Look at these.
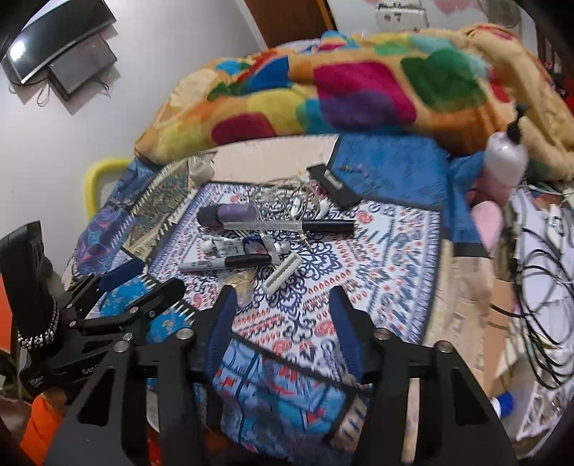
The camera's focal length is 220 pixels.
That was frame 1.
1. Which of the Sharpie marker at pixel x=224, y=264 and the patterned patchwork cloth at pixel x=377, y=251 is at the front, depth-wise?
The patterned patchwork cloth
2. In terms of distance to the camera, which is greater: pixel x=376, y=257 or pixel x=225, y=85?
Pixel x=225, y=85
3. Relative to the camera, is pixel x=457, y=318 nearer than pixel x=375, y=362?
No
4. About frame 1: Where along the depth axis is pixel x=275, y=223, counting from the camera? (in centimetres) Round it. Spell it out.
Twenty-one centimetres
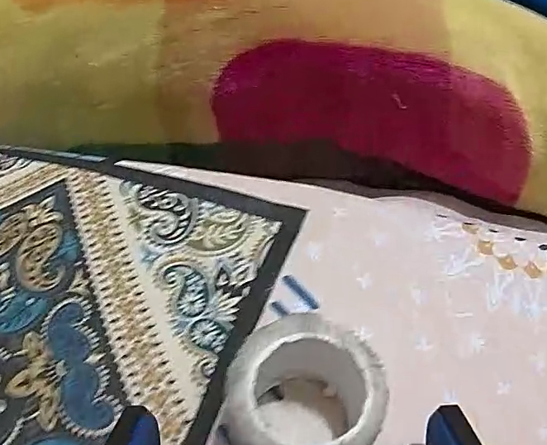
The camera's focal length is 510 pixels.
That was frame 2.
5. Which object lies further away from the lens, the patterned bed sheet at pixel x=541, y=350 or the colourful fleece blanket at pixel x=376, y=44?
The colourful fleece blanket
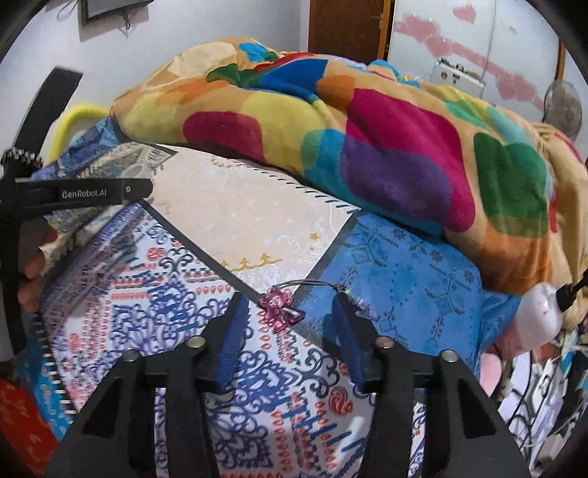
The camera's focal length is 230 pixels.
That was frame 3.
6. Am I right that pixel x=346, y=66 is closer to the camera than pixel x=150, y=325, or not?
No
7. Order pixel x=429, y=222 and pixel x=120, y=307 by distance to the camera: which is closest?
Pixel x=120, y=307
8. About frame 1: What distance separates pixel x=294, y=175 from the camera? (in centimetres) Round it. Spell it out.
Twenty-six centimetres
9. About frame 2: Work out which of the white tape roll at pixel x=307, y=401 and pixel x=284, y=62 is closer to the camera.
The white tape roll at pixel x=307, y=401
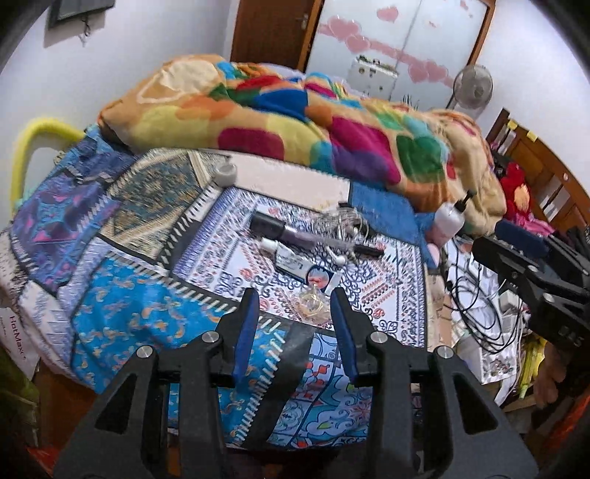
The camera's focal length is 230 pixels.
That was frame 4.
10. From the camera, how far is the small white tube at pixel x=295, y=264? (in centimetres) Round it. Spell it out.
Twenty-six centimetres
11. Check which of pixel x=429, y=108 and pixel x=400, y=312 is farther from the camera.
Pixel x=429, y=108
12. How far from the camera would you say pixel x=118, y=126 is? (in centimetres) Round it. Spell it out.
Forty centimetres
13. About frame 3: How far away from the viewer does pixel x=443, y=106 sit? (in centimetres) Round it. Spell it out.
Nineteen centimetres
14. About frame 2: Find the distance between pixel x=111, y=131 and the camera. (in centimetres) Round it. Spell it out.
Twenty centimetres
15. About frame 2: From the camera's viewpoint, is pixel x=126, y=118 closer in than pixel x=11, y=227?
No
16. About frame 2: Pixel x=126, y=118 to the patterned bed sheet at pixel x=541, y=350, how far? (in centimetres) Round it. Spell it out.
Seventeen centimetres
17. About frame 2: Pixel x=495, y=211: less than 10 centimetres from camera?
No
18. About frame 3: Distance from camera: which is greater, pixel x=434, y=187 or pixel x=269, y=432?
Pixel x=434, y=187
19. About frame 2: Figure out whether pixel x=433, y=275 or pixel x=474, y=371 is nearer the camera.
Pixel x=474, y=371
